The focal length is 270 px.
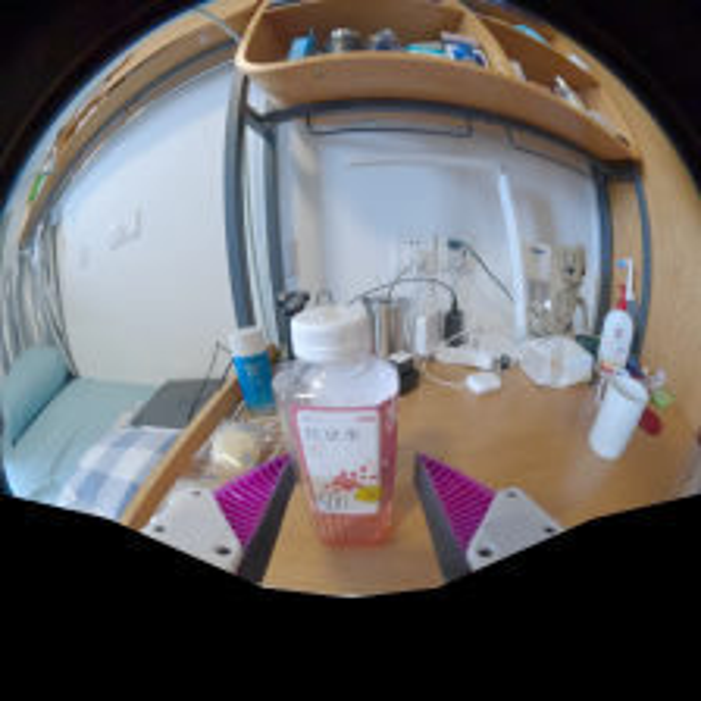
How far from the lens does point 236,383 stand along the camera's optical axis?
398 millimetres

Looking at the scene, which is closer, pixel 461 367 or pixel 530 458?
pixel 530 458

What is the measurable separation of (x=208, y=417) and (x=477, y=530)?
34.5 cm

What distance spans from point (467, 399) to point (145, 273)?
841 millimetres

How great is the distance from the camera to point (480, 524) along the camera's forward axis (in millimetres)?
76

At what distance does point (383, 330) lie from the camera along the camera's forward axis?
1.456 ft

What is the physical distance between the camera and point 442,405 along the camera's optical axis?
14.54 inches

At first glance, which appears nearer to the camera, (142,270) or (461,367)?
(461,367)

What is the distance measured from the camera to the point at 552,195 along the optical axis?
1.424ft

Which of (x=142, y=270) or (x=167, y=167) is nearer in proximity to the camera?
(x=167, y=167)

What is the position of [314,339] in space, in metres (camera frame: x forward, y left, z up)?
(0.123, 0.017, 0.005)

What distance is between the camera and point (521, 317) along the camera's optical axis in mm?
495

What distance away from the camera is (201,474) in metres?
0.228

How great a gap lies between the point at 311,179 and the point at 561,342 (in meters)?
0.577

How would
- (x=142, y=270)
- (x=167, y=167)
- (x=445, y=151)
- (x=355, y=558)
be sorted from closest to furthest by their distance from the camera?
(x=355, y=558)
(x=445, y=151)
(x=167, y=167)
(x=142, y=270)

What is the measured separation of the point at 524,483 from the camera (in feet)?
0.709

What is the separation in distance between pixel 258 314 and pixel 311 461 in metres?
0.489

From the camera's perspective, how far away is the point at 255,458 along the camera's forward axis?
0.269 metres

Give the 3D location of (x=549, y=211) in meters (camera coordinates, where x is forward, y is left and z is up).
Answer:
(0.452, -0.470, 0.329)

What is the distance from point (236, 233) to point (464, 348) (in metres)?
0.430

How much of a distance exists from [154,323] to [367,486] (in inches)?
30.64

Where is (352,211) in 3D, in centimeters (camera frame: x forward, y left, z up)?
(50.8, -0.2, 28.1)

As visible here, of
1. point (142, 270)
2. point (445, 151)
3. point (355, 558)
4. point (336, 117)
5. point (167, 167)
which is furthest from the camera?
point (142, 270)
